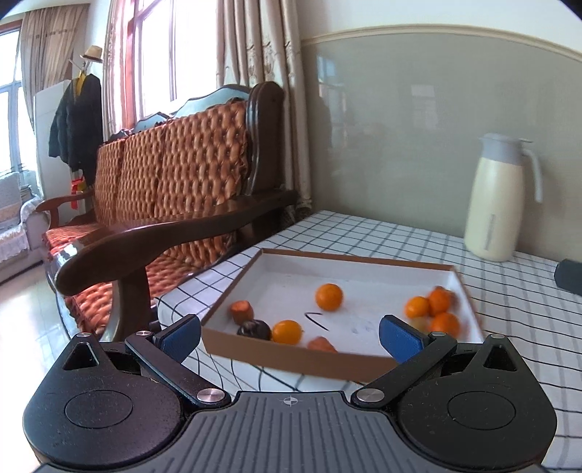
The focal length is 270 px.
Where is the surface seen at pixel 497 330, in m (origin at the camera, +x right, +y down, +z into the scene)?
(0.297, 0.113, 0.296)

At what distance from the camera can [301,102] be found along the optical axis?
71.9 cm

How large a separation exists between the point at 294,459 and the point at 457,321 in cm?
31.9

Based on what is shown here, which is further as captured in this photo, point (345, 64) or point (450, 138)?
point (345, 64)

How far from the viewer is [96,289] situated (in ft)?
2.038

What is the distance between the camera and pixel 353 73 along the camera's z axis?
62.9cm

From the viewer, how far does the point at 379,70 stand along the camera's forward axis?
585mm

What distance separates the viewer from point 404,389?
0.202 ft

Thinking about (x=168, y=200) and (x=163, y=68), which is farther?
(x=163, y=68)

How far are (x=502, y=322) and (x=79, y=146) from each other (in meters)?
2.451

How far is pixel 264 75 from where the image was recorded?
720mm

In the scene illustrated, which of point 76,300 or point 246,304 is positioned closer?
point 246,304

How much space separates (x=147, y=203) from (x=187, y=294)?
2.606 ft

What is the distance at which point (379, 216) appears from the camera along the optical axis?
75.2cm

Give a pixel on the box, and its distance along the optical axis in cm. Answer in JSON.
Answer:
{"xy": [291, 360], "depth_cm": 26.9}

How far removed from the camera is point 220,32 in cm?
69.6

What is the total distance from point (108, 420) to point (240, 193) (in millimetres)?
729

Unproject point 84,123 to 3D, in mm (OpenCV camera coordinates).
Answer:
(-1586, -992, 1463)
